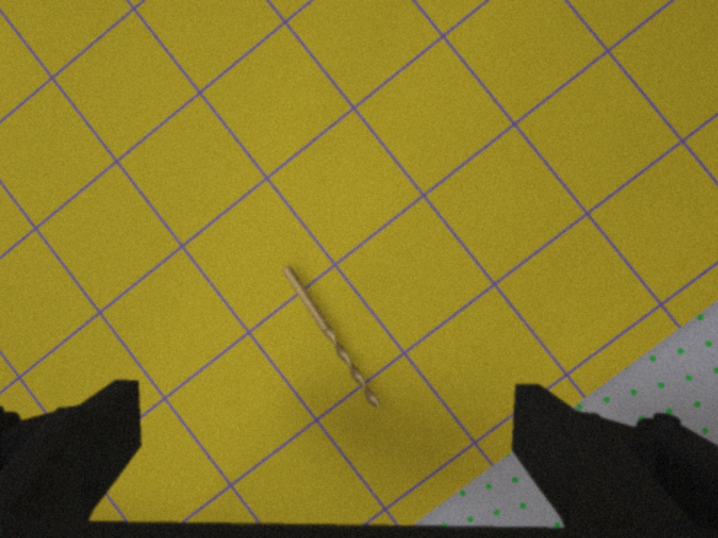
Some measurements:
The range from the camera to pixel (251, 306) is 16 cm.
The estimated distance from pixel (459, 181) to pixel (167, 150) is 10 cm.
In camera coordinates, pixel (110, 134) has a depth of 16 cm.
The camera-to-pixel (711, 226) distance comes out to 16 cm.
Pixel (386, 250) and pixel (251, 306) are 5 cm apart.
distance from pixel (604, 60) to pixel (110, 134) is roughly 16 cm
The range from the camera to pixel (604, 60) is 16 cm.
